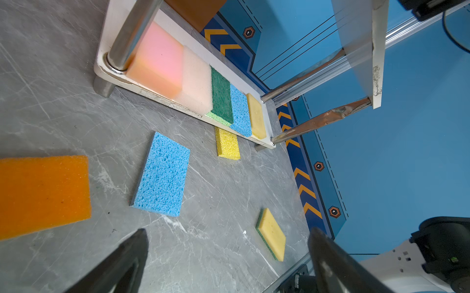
<question>Is the blue sponge at pixel [159, 193]'s width under 0.035 meters?</question>
<answer>no</answer>
<question>Figure out the length of the blue sponge at pixel [159, 193].</question>
<answer>0.119 meters</answer>
<question>whats closer to the camera the small yellow sponge at pixel [226, 138] or the orange foam sponge at pixel [44, 186]</question>
<answer>the orange foam sponge</answer>
<question>What is the distance between the blue sponge at pixel [159, 193] and the orange foam sponge at pixel [44, 186], measured point to point?</question>
<answer>0.125 meters</answer>
